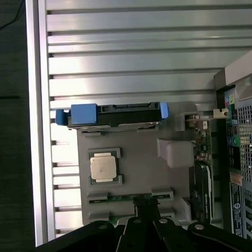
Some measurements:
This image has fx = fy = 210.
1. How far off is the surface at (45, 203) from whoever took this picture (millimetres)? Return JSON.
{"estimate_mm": 380}
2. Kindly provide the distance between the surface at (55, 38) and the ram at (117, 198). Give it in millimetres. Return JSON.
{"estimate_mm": 309}
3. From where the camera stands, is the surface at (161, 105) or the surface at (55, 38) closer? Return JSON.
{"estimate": "surface at (161, 105)"}
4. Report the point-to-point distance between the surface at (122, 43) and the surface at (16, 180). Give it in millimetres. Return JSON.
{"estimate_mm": 1159}
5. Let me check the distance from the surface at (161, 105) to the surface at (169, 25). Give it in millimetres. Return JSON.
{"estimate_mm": 244}
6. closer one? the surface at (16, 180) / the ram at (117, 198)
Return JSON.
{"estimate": "ram at (117, 198)"}
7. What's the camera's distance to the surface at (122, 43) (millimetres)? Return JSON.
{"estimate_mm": 384}
